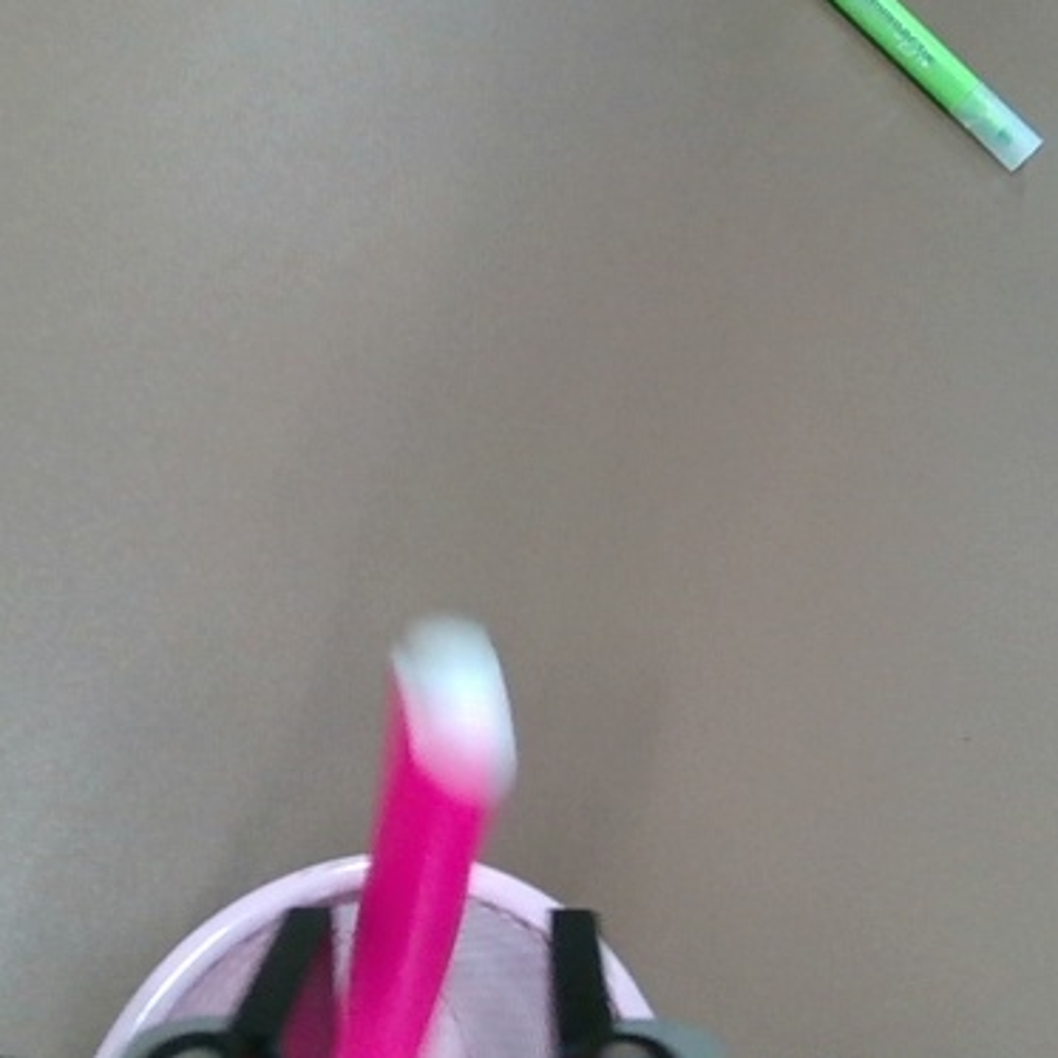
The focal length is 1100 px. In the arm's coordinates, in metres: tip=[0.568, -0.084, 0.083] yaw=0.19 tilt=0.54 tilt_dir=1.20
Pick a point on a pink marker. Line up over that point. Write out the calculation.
Pink marker: at (409, 926)
Spot straight below the gripper: (439, 972)
Gap right in the picture ≈ -0.006 m
Gap up in the picture ≈ 0.006 m
Picture right, in the arm's axes = (cos(yaw), sin(yaw)) = (cos(0.19), sin(0.19)) = (0.982, 0.189)
Picture up, in the arm's axes = (-sin(yaw), cos(yaw)) = (-0.189, 0.982)
Move = gap right × picture right + gap up × picture up = -0.006 × (0.982, 0.189) + 0.006 × (-0.189, 0.982) = (-0.007, 0.005) m
New position = tip + move = (0.568, -0.084) + (-0.007, 0.005) = (0.561, -0.079) m
Length of the move = √((-0.007)² + 0.005²) = 0.009 m
Lined up before the move (within 0.02 m)? 0.009 < 0.02, so yes
